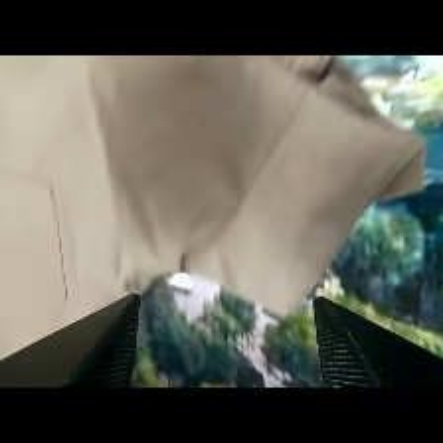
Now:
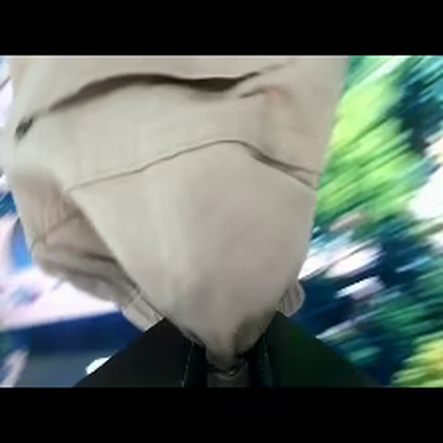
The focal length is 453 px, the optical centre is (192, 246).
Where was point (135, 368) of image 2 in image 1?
on the gripper
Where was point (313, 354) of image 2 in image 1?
on the gripper
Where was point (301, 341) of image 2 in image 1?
on the gripper
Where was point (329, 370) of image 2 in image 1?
on the gripper
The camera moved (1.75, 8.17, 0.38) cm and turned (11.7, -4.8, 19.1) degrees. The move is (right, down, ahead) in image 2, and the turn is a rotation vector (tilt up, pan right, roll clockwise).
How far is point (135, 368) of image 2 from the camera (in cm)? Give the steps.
In image 1: it moves with the camera, so can't triangulate
Depth by eye ≈ 11.1 cm
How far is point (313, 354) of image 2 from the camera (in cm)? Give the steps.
In image 1: it moves with the camera, so can't triangulate
Depth by eye ≈ 12.1 cm
